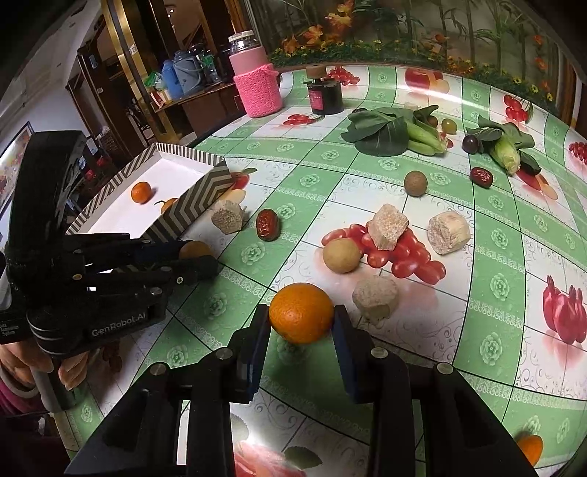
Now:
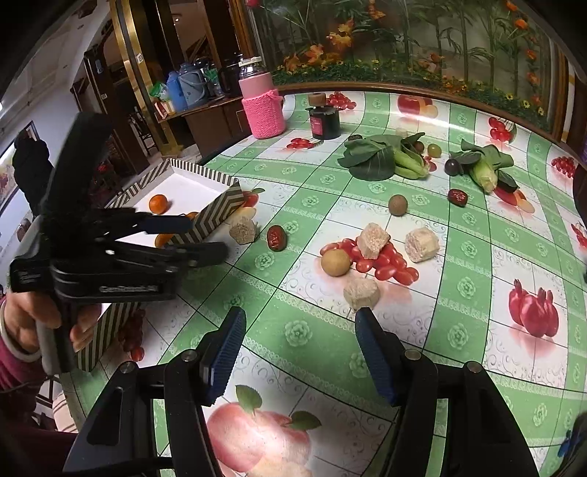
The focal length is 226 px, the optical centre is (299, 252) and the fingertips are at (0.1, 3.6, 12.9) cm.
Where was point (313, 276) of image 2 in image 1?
[313, 273]
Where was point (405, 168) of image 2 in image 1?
[420, 142]
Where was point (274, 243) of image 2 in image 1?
[264, 232]
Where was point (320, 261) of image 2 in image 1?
[322, 253]
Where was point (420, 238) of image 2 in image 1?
[448, 224]
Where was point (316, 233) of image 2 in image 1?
[317, 218]
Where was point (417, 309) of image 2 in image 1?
[445, 315]
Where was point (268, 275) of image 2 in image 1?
[256, 272]
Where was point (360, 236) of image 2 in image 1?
[372, 221]
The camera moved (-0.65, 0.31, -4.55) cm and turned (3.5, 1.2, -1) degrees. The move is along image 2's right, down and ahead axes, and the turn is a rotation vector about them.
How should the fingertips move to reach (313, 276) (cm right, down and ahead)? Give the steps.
Match in image 1: (313, 273)
Lens distortion: small
Without the rotation = (313, 273) rotated by (-3.5, -1.2, 1) degrees = (308, 287)
Parallax in y = 287 − 276 = 11 px
Pixels from centre = 287 − 252 = 35 px
Depth = (focal length × move down − pixels from centre × move ahead) ÷ parallax = (226 × 0.31 − 35 × (-4.55)) ÷ 11 = (70.06 − (-159.25)) ÷ 11 = 229.31 ÷ 11 = 20.8 cm
Right of the camera = (x − centre x) × depth ÷ focal length = (313 − 299) × 20.8 ÷ 226 = 1.3 cm
Down from the camera = (y − centre y) × depth ÷ focal length = (276 − 252) × 20.8 ÷ 226 = 2.2 cm
From the fingertips = (right, down, depth) − fingertips = (1.3, 2.2, 20.8) − (0.1, 3.6, 12.9) = (1.2, -1.4, 7.9) cm
Between the fingers? no
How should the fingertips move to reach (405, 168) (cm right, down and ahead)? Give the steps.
Match in image 1: (420, 142)
Lens distortion: too large to triangulate
Depth by eye ≈ 26.8 cm
Right of the camera ≈ 14.5 cm
Down from the camera ≈ -11.5 cm
From the fingertips = (right, down, depth) − fingertips = (14.5, -11.5, 26.8) − (0.1, 3.6, 12.9) = (14.4, -15.1, 13.9) cm
Between the fingers? no
